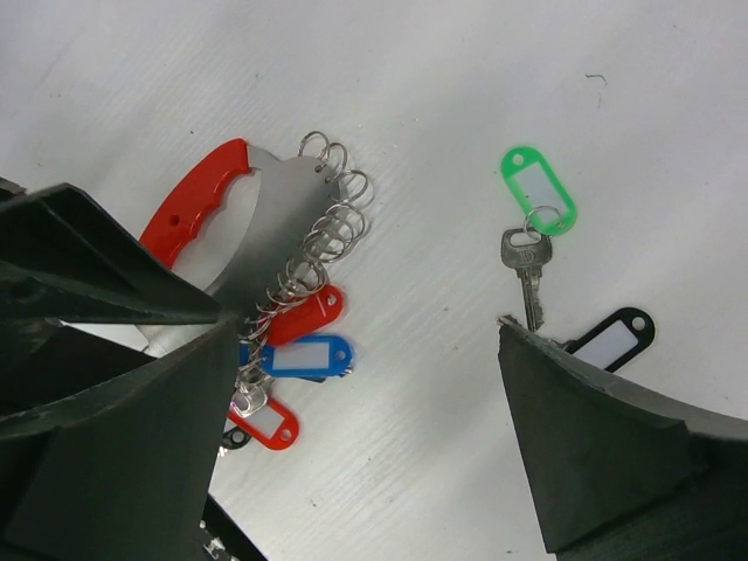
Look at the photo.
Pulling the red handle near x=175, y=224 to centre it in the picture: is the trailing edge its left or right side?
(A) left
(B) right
(A)
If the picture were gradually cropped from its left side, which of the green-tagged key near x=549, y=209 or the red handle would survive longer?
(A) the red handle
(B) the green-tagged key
(B)
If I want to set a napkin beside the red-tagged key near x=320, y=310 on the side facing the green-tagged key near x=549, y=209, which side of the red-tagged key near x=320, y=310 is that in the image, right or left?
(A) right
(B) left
(A)
